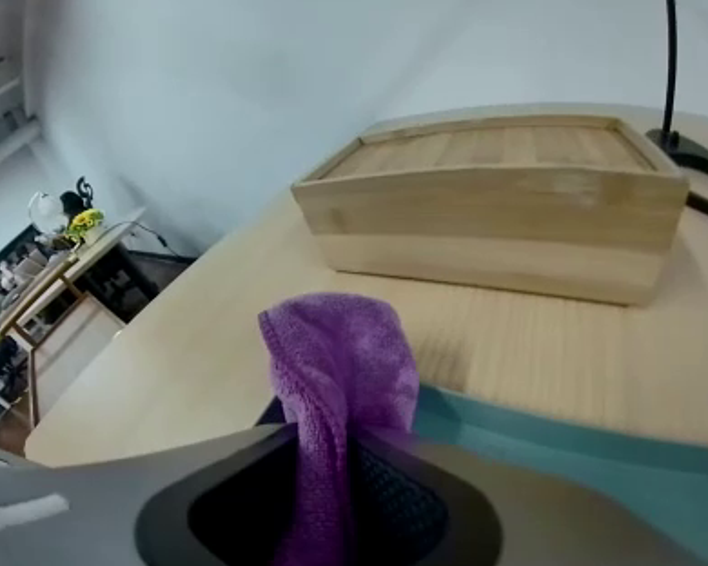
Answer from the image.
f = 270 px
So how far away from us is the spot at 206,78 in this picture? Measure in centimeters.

About 77.0 centimeters.

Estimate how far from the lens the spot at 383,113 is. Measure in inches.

It's about 25.9 inches away.

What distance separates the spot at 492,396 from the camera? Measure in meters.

The camera is 0.121 meters from the spot at 492,396.

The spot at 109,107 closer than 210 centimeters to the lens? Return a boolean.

True

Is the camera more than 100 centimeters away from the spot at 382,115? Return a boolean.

False

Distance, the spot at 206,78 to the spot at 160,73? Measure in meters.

That's roughly 0.295 meters.

